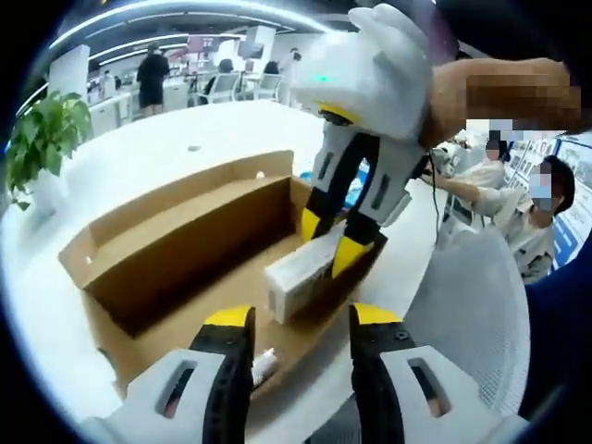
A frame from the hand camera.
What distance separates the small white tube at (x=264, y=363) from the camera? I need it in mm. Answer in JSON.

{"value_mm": 144}

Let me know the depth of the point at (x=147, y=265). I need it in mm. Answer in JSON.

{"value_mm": 142}

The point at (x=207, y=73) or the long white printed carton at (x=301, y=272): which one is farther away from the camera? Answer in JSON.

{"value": "point at (x=207, y=73)"}

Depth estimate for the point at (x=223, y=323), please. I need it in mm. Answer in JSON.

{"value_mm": 82}

